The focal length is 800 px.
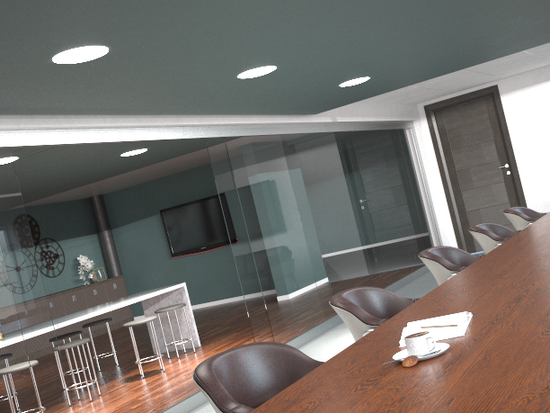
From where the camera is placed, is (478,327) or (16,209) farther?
(16,209)

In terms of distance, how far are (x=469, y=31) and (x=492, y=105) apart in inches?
216

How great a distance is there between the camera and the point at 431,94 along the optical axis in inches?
399

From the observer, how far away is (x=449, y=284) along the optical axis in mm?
3169

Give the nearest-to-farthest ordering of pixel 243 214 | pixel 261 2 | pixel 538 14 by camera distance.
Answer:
pixel 261 2
pixel 538 14
pixel 243 214

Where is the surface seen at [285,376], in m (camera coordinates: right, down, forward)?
(0.03, 0.54, 2.53)

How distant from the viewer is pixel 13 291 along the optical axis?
14.3ft

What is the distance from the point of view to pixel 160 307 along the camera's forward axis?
866 cm

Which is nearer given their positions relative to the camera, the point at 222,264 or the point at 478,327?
the point at 478,327

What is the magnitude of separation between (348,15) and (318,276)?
3.83 metres

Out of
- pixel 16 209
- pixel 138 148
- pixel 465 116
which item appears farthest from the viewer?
pixel 465 116

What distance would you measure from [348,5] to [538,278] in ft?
5.57

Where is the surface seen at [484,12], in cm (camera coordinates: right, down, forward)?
(126, -117, 477)

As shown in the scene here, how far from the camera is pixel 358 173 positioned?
8.87 metres

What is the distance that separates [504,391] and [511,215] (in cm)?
485

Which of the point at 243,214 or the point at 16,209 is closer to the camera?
the point at 16,209

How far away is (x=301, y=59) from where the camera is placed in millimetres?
4881

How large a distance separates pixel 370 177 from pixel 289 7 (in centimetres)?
570

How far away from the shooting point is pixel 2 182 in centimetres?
445

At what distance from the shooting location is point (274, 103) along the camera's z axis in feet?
21.3

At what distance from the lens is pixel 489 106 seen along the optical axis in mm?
10578

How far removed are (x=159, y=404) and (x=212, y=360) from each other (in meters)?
3.68

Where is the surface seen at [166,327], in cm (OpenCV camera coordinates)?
(-117, 131, 865)
